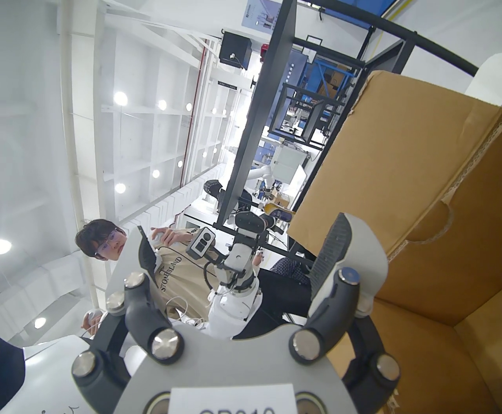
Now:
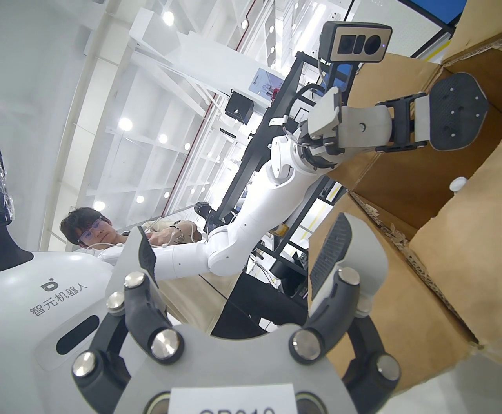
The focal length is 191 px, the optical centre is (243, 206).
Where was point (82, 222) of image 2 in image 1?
[98, 235]
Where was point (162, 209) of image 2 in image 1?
[180, 179]
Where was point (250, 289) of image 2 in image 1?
[270, 286]
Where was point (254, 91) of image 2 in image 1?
[249, 26]
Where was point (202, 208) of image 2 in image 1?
[212, 187]
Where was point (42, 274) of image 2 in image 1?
[35, 402]
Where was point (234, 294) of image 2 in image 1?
hidden
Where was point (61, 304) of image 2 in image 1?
out of view
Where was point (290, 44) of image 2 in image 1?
out of view
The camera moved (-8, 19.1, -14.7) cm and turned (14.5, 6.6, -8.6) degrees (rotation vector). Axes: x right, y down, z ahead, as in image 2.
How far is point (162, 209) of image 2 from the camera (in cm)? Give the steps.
Same point in image 1: (180, 179)
Lens distortion: small
Corrected for the turn = (180, 179) rotated by (-14.5, -6.6, 8.6) degrees = (157, 216)
Parallax in y = 216 - 209 = 7 px, too small to triangulate
Depth by eye: about 575.1 cm
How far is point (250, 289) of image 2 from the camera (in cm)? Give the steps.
Same point in image 1: (270, 286)
Lens distortion: small
Corrected for the turn = (270, 286) rotated by (-14.5, -6.6, 8.6) degrees = (232, 352)
Parallax in y = 352 - 289 = 63 px
Pixels from centre = 352 - 206 = 146 px
Depth = (focal length * move down - pixels from centre * move ahead) / parallax = (191 * 19.1 - 146 * (-14.7)) / 63 = (3648.1 - (-2146.2)) / 63 = 5794.3 / 63 = 92.0 cm
